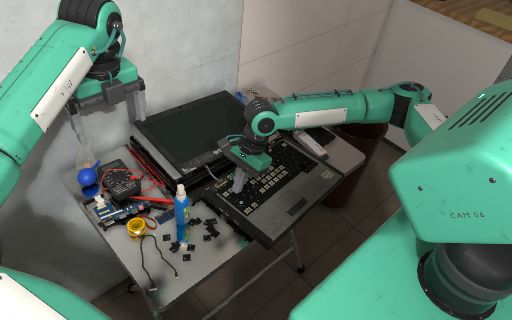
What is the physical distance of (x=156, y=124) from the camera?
3.558ft

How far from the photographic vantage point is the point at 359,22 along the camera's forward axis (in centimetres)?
167.1

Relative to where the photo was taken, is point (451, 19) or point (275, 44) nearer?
point (275, 44)

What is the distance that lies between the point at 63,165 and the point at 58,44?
0.596 meters

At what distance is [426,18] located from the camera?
170.1 cm

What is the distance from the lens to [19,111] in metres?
0.458

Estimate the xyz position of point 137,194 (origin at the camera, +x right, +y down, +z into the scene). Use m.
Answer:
(-0.310, 0.090, 0.990)

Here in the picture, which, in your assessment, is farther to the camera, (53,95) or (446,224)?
(53,95)

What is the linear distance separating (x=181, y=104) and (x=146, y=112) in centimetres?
12.5

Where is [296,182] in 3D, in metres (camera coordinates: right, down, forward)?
(0.111, 0.062, 1.041)

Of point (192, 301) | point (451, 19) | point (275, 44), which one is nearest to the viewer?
point (275, 44)

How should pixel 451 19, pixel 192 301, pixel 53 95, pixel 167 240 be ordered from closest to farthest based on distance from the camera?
pixel 53 95
pixel 167 240
pixel 192 301
pixel 451 19

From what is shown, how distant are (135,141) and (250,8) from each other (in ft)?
1.749

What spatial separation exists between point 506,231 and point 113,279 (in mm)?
1515

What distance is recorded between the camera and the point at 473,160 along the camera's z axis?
233mm

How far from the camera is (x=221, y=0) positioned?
1066 mm

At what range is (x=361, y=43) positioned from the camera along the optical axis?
179.9cm

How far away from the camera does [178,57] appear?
1078mm

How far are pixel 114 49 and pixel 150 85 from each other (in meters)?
0.471

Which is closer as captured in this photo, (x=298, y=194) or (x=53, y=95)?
(x=53, y=95)

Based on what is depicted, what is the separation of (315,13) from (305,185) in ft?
2.373

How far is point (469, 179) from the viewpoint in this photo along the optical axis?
0.787 feet

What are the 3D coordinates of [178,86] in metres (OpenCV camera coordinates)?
(-0.234, -0.222, 1.142)
